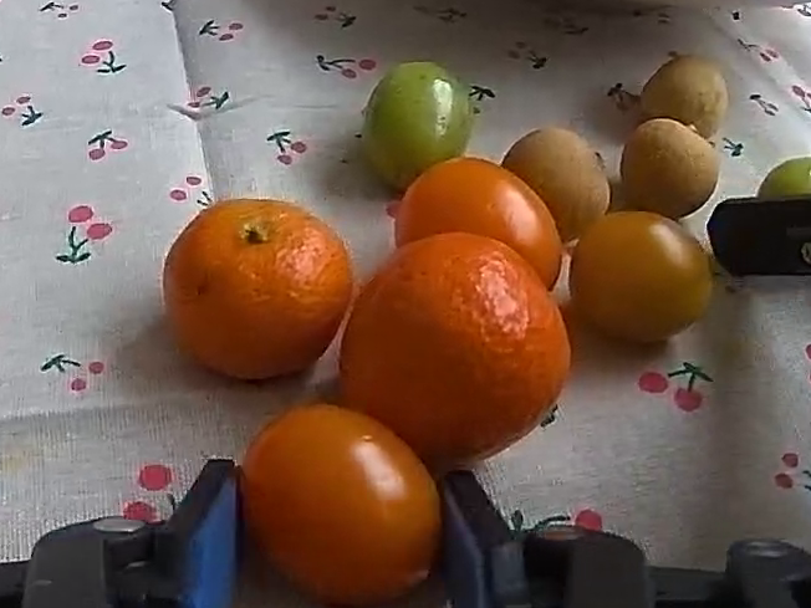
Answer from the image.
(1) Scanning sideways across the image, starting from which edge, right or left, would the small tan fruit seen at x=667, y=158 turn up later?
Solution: left
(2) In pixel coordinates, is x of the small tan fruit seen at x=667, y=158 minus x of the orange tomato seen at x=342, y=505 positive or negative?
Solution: positive
